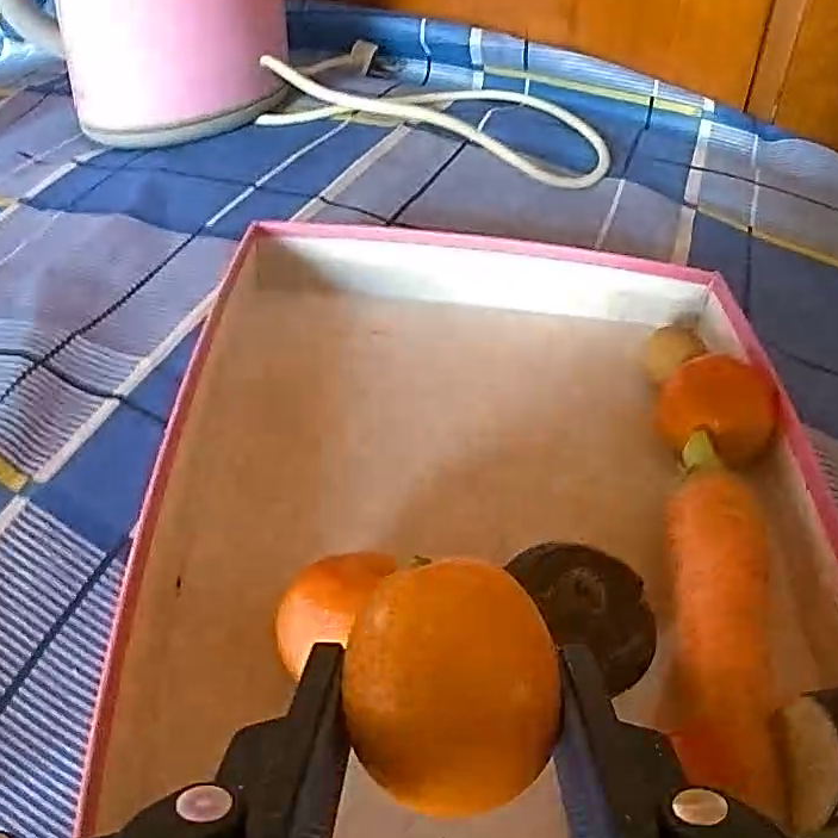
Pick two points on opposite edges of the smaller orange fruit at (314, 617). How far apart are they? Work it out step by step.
Physical size ≈ 3.0 cm
Opposite edges: (284, 664), (358, 552)
Apparent size = √((358 - 284)² + (664 - 552)²) = 134 px
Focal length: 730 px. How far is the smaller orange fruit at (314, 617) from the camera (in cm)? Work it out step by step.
Depth = focal length · physical size / apparent size = 730 · 3.0 / 134 = 16.3 cm
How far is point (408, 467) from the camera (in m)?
0.22
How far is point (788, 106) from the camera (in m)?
0.44
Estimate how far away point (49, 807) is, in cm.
14.7
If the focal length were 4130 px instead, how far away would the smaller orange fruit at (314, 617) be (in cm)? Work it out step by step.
Depth = focal length · physical size / apparent size = 4130 · 3.0 / 134 = 92.5 cm
